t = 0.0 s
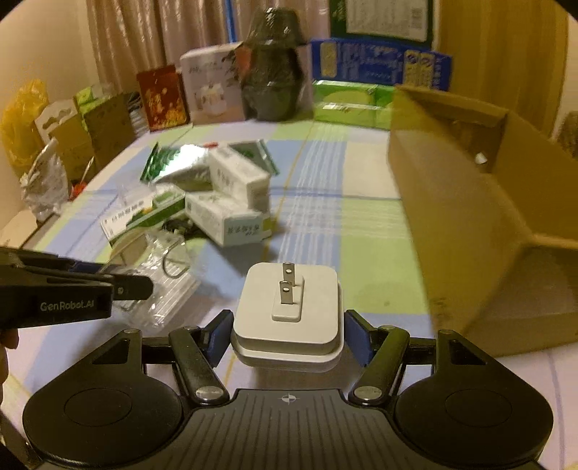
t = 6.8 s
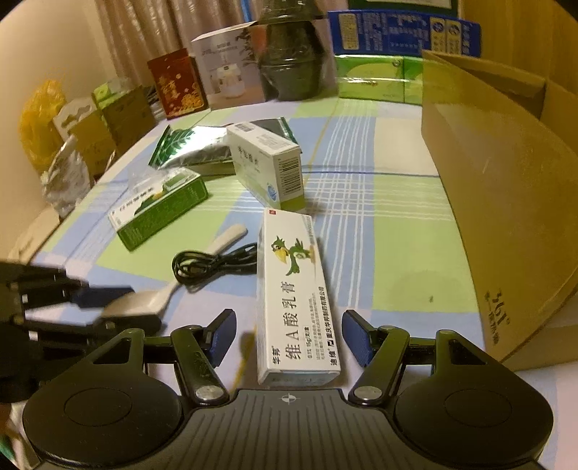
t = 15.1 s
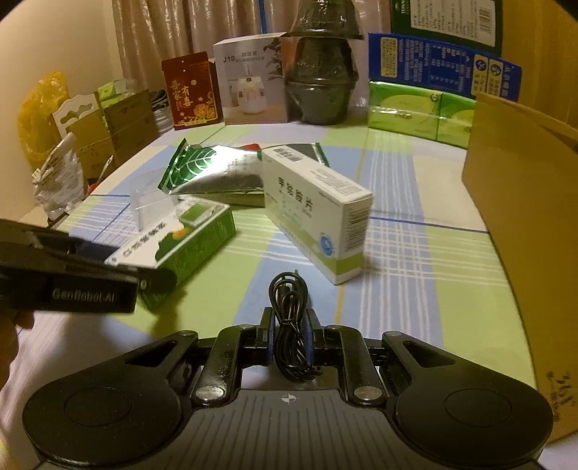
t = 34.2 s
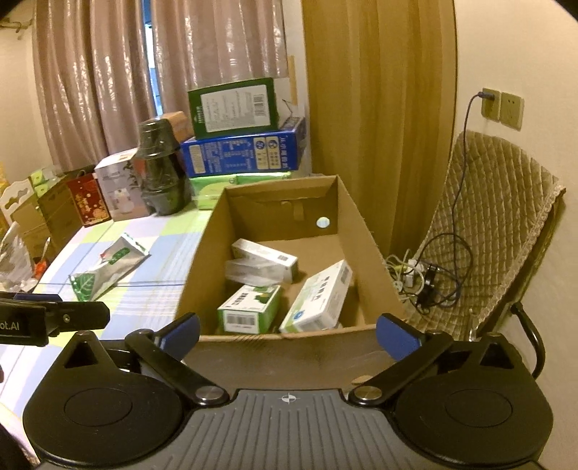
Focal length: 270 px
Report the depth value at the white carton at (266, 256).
The photo places the white carton at (266, 256) at a depth of 44 centimeters.

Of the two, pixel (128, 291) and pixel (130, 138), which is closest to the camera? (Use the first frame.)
Depth-wise, of pixel (128, 291) and pixel (130, 138), the nearer is pixel (128, 291).

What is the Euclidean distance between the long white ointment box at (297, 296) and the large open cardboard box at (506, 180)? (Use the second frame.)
The distance from the long white ointment box at (297, 296) to the large open cardboard box at (506, 180) is 14 centimeters.

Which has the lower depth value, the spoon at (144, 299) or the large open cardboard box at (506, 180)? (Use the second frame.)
Of the spoon at (144, 299) and the large open cardboard box at (506, 180), the shallower in depth is the large open cardboard box.

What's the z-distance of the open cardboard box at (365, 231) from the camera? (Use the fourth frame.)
Judging by eye, the open cardboard box at (365, 231) is 33 centimeters from the camera.

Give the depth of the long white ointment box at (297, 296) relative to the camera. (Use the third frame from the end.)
The distance from the camera to the long white ointment box at (297, 296) is 16 centimeters.

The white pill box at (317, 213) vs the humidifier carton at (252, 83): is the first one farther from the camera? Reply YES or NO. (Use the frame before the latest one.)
NO.

